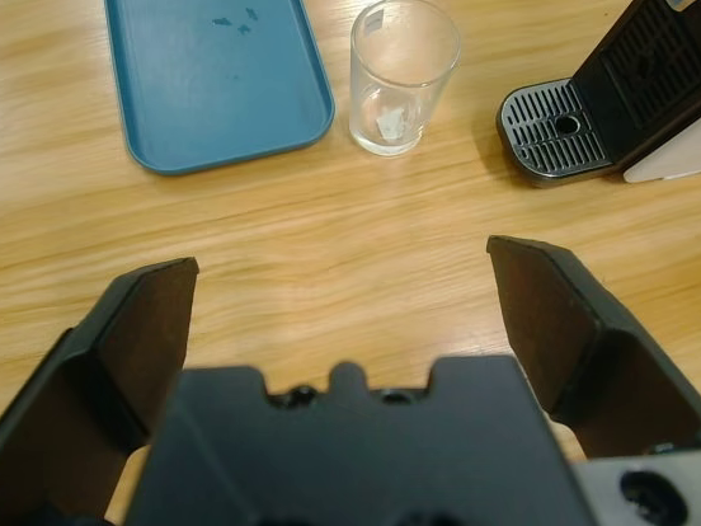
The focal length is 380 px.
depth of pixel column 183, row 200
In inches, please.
Looking through the camera, pixel column 183, row 200 is about 11.8 in away.

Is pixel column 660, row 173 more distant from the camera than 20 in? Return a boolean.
false

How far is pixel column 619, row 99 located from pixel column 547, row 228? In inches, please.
The direct distance between pixel column 619, row 99 and pixel column 547, row 228 works out to 4.0 in.

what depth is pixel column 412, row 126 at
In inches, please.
Looking through the camera, pixel column 412, row 126 is about 11.5 in away.

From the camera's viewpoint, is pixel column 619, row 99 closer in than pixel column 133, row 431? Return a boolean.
false

